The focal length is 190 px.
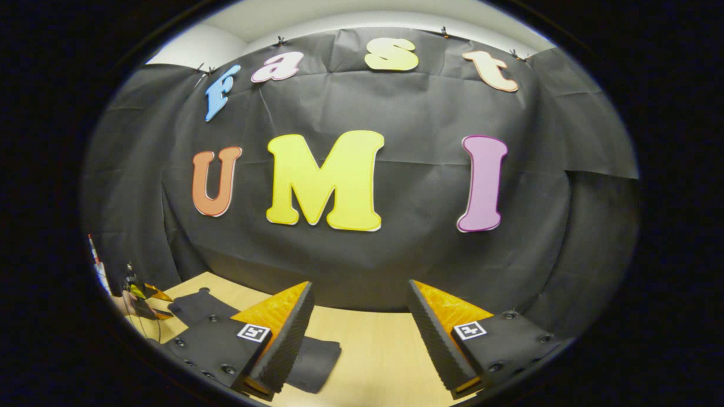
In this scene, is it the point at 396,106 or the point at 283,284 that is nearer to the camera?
the point at 396,106

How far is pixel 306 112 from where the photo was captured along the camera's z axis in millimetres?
505

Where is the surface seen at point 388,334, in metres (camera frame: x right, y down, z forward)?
(0.086, 0.457, 0.440)

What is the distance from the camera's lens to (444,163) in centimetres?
47.1

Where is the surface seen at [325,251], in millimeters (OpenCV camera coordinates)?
(-109, 160, 529)

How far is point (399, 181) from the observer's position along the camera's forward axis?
490mm

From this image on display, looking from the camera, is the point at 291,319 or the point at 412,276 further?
the point at 412,276

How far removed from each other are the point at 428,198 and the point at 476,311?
427 mm

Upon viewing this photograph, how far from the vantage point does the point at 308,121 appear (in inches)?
19.93

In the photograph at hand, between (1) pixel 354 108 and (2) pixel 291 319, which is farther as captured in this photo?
(1) pixel 354 108

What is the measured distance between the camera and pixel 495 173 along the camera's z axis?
449 mm

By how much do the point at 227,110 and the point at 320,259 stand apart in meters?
0.75

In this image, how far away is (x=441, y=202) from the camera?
476mm

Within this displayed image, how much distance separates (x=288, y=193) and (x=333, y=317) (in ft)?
1.61

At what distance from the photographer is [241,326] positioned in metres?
0.06

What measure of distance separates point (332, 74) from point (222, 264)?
95.1 centimetres

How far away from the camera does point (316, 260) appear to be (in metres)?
0.54
